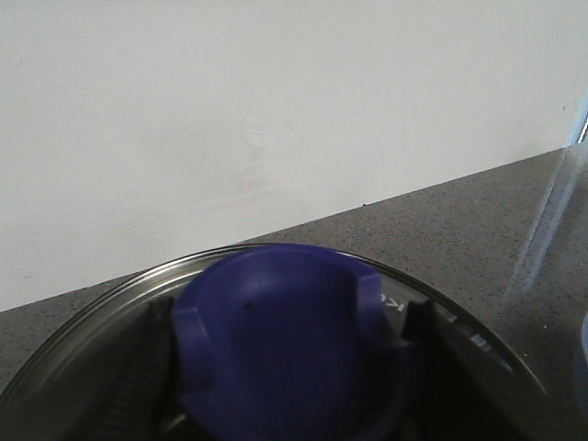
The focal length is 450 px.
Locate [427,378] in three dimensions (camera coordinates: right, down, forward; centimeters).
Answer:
(2.7, 3.6, 9.3)

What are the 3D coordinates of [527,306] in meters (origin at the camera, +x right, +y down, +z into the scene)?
(0.202, 0.090, 0.396)

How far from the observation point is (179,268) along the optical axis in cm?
20.9

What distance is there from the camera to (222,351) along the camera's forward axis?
0.340 ft

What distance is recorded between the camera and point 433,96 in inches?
18.87

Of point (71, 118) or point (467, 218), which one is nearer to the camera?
point (71, 118)

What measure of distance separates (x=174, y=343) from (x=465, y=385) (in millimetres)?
58

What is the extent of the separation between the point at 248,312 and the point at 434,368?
0.046 meters

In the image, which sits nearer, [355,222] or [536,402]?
[536,402]

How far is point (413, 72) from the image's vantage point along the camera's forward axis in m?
0.449

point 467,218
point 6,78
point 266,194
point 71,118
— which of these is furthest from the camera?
point 467,218

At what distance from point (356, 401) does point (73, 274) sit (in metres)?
0.341

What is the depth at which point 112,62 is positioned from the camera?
0.310 meters

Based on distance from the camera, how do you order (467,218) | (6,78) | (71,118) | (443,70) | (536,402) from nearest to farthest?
(536,402), (6,78), (71,118), (443,70), (467,218)

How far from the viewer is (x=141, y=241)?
0.392 m

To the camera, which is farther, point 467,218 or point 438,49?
point 467,218

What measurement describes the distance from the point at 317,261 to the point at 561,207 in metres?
0.512

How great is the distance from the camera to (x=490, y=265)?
0.439 m

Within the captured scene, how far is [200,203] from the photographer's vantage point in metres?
0.403

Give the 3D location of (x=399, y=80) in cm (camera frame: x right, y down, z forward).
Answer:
(10.2, -11.9, 44.5)

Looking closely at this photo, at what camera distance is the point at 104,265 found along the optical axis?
1.268ft

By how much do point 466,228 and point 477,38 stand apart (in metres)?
0.197

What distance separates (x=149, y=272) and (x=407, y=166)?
0.374 metres
